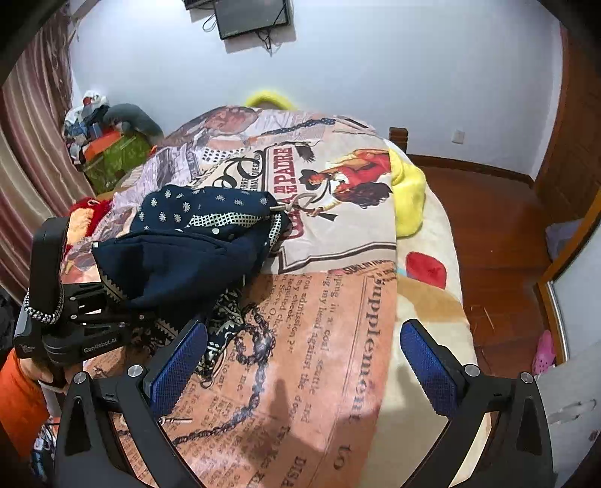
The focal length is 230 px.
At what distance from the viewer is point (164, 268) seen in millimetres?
184

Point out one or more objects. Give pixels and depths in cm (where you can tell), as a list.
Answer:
- bedspread (338, 262): 25.4 cm
- curtain (29, 149)
- wooden floor (488, 233): 92.6 cm
- garment (187, 247): 19.2 cm
- dark screen (251, 16)
- yellow blanket (409, 195): 34.9 cm

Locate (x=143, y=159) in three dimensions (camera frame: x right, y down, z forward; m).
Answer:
(-1.212, -0.715, 1.334)

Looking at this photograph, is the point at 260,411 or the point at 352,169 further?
the point at 352,169

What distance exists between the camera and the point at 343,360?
180 millimetres

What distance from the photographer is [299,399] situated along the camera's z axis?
167 mm

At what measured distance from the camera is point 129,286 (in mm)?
166

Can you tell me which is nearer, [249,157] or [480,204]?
[249,157]

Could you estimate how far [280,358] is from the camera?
0.197 m

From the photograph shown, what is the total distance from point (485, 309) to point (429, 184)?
0.822 meters

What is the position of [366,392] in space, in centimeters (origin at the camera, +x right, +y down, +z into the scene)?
(5.1, 11.3, 15.8)

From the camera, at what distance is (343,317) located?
20.6 centimetres

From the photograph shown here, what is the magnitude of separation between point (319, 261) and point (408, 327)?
0.166m

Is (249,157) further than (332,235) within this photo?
Yes

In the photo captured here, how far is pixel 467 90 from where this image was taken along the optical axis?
0.861 metres

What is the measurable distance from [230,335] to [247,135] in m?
0.544

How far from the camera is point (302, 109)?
120.6 cm

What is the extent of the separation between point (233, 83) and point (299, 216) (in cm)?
130.9
